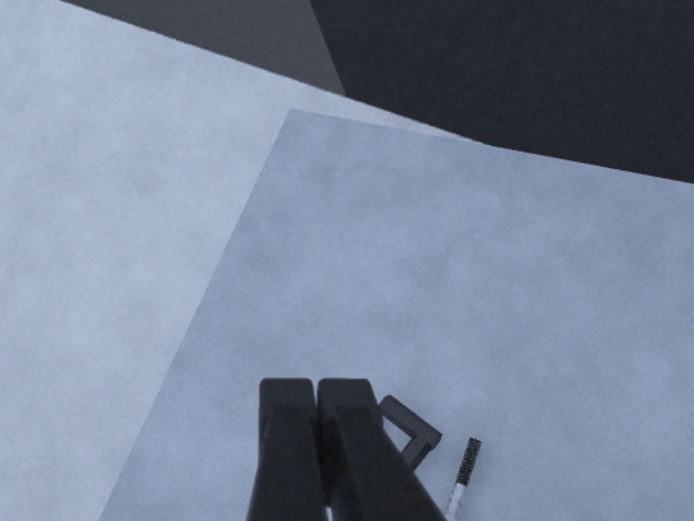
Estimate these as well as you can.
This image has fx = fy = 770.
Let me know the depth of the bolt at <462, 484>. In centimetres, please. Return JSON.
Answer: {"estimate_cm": 33.1}
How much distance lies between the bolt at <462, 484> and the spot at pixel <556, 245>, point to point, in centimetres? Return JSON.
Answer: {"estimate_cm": 12.1}
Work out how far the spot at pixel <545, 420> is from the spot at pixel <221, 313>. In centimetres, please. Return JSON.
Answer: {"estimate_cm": 16.7}
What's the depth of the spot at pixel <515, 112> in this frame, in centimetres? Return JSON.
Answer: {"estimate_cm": 100.5}
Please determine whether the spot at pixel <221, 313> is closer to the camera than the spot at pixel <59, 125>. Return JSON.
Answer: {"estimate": true}
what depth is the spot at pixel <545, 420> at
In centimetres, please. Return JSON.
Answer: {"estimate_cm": 34.2}
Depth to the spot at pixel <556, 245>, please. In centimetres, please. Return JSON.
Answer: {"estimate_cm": 37.4}
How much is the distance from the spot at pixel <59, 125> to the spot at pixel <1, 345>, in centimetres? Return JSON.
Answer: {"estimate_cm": 14.9}
